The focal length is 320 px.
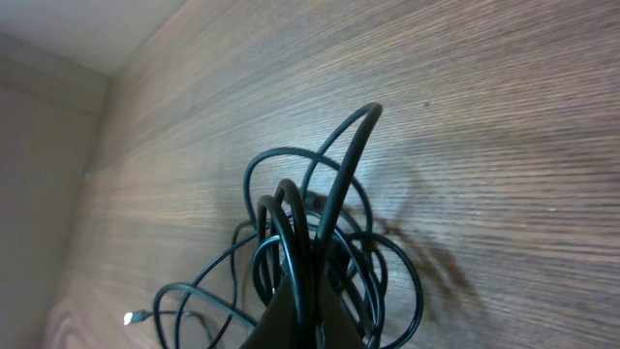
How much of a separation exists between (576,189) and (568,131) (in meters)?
0.03

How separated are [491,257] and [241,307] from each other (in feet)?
0.64

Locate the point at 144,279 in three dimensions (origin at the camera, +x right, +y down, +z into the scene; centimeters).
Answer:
(-21.0, 13.7, 40.4)

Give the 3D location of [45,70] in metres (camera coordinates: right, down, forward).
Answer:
(-0.623, -0.246, 0.740)

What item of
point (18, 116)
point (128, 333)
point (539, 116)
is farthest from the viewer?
point (18, 116)

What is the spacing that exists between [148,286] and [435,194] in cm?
37.0

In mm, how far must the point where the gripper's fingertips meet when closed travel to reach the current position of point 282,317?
30

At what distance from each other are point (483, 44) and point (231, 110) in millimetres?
253

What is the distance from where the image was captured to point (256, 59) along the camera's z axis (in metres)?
0.34

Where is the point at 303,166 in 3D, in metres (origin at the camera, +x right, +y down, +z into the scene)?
(-0.002, -0.006, 0.248)

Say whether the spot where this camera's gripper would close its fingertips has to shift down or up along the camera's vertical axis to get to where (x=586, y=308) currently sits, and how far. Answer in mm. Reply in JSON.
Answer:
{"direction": "down", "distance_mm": 18}

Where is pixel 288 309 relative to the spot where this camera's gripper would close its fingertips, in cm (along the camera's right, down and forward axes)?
(-0.4, -0.5, -2.5)

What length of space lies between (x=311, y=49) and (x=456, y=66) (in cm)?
13.4

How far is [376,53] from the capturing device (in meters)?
0.22

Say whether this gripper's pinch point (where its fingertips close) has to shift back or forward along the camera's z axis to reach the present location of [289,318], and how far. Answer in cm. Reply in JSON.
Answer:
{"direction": "back", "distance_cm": 2.9}

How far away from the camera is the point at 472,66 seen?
174mm

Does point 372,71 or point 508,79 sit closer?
point 508,79

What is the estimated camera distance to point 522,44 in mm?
158

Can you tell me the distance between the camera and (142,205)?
46.6 cm

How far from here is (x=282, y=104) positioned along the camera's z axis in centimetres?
28.5

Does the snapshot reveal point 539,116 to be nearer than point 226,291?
Yes

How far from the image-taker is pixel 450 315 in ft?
0.50

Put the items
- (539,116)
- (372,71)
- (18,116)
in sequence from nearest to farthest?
1. (539,116)
2. (372,71)
3. (18,116)

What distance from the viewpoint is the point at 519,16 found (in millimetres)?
162

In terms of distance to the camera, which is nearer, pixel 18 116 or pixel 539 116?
pixel 539 116

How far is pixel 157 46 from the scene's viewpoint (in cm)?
59.7

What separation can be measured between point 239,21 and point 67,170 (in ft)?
2.16
